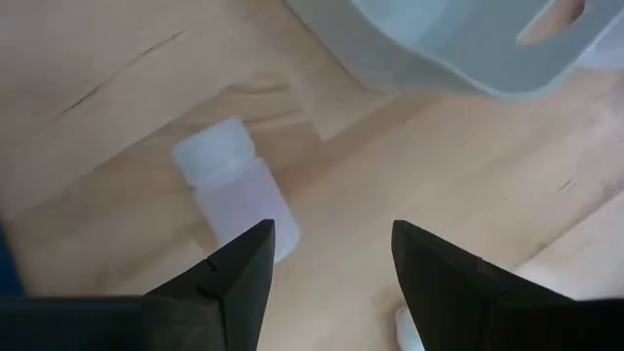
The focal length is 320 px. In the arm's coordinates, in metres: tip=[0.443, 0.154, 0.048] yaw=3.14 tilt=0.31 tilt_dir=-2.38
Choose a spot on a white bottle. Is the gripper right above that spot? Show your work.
White bottle: at (234, 195)
Going straight down, the gripper lands at: (306, 197)
Offset right in the image ≈ -0.035 m
Offset up in the image ≈ 0.005 m
Image right, in the arm's axes = (cos(yaw), sin(yaw)) = (cos(3.14), sin(3.14)) = (-1.000, 0.002)
Image up, in the arm's axes = (-sin(yaw), cos(yaw)) = (-0.002, -1.000)
Move = offset right * image right + offset up * image up = -0.035 * (-1.000, 0.002) + 0.005 * (-0.002, -1.000) = (0.035, -0.005) m
Target = tip + move = (0.443, 0.154) + (0.035, -0.005) = (0.478, 0.149) m
Length of the move = sqrt(0.035^2 + (-0.005)^2) = 0.035 m
Lined up (within 0.02 m)? 0.035 >= 0.02, so no
